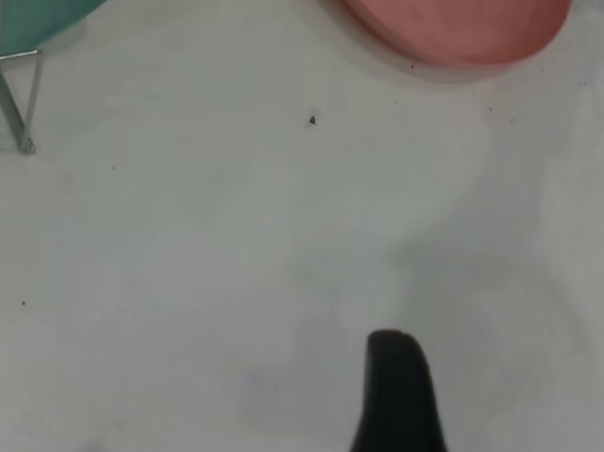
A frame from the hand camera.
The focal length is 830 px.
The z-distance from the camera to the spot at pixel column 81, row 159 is 39 centimeters.
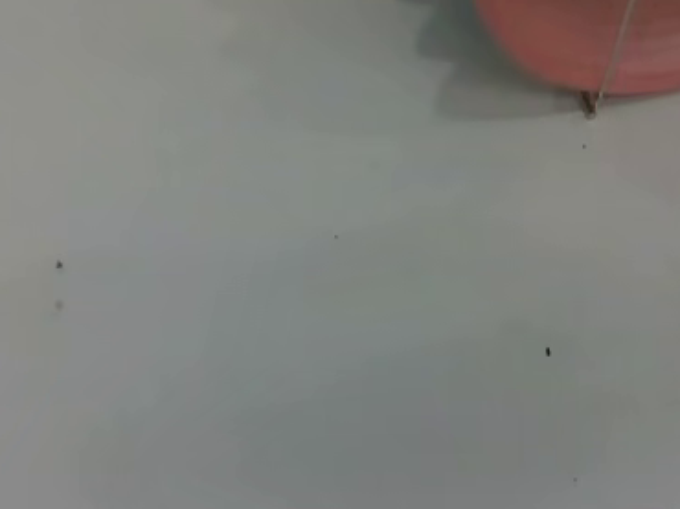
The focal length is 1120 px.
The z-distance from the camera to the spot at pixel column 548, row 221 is 50 centimeters.
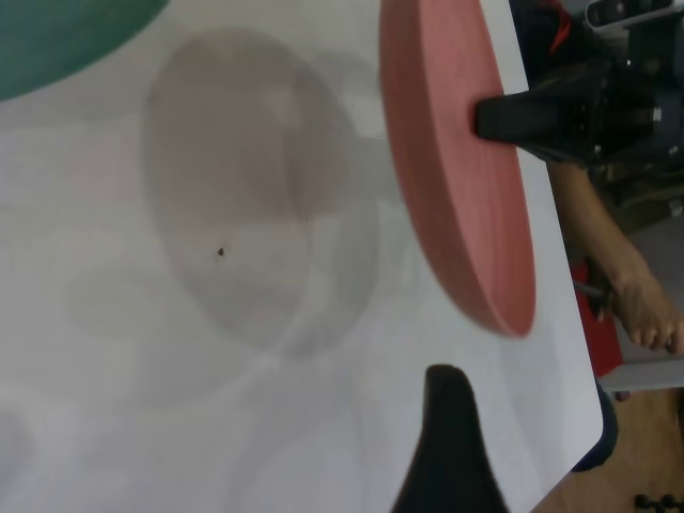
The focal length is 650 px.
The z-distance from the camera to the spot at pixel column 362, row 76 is 50 centimeters.
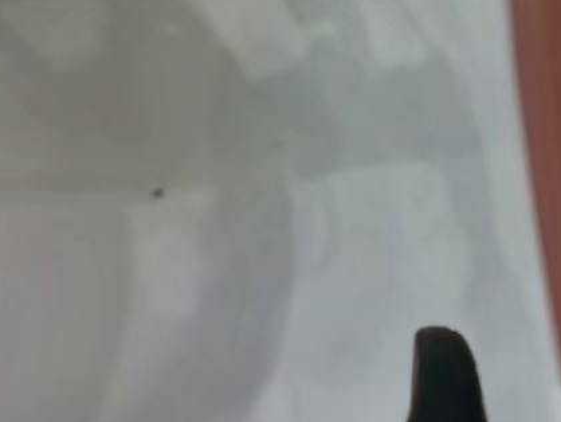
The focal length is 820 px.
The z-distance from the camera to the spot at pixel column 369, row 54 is 47 centimeters.
